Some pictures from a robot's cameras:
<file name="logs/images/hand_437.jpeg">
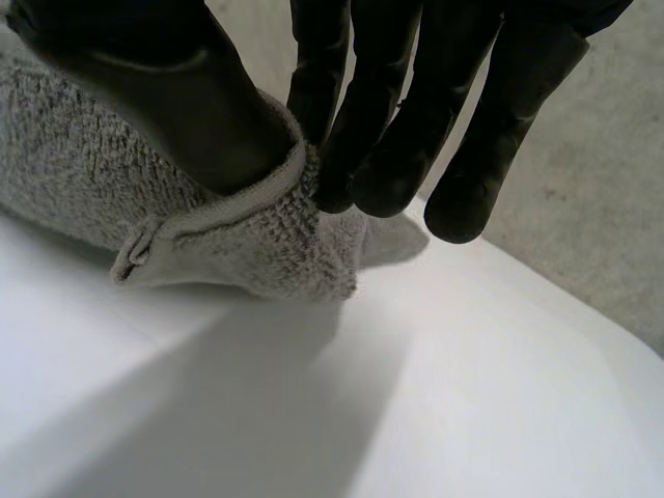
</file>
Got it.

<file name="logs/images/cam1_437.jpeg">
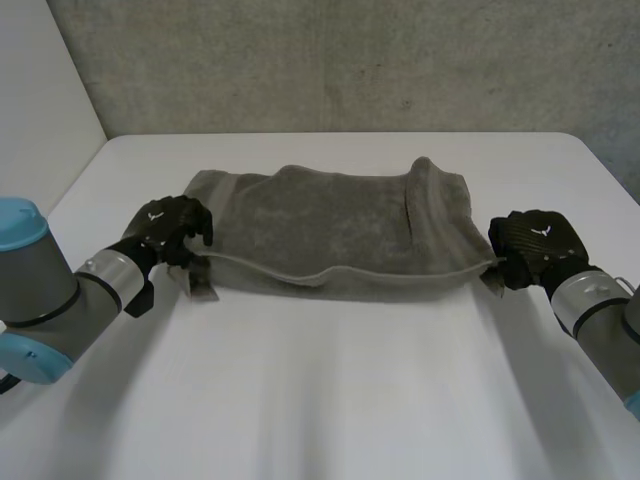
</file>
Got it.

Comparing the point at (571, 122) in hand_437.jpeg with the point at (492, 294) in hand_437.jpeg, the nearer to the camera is the point at (492, 294) in hand_437.jpeg.
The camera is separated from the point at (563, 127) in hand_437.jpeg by 0.56 m.
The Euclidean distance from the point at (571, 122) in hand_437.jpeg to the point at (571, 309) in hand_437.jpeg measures 0.25 m.
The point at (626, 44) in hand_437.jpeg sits 0.51 m from the camera.
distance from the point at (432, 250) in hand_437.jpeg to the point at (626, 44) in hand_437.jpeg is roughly 0.36 m
